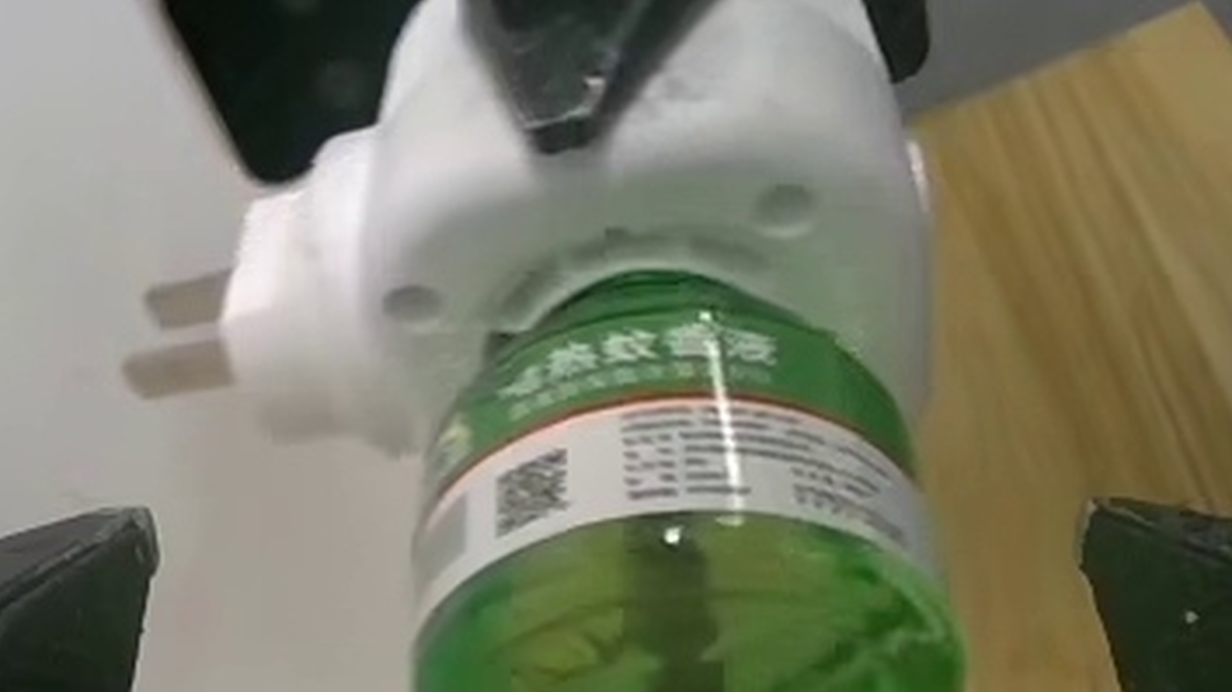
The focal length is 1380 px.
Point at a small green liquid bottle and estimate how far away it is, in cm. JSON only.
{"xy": [638, 467], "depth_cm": 9.6}
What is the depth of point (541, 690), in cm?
10.3
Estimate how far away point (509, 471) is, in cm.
10.0
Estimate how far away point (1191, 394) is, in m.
0.413
